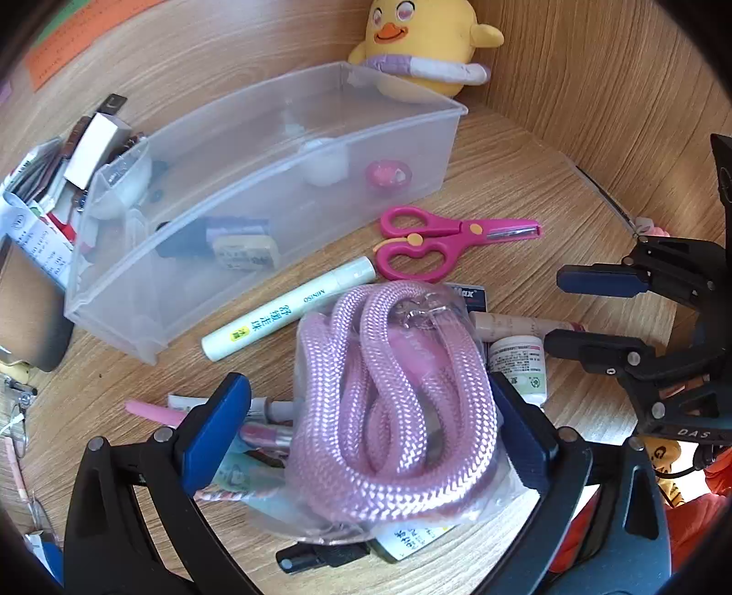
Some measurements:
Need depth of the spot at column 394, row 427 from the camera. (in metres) about 0.08 metres
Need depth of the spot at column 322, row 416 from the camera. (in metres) about 0.08 metres
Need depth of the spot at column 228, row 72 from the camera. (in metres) about 0.22 metres
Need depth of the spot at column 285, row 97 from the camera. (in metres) about 0.21 metres
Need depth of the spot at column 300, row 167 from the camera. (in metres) about 0.12 metres
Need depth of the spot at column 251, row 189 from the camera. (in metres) about 0.11 metres
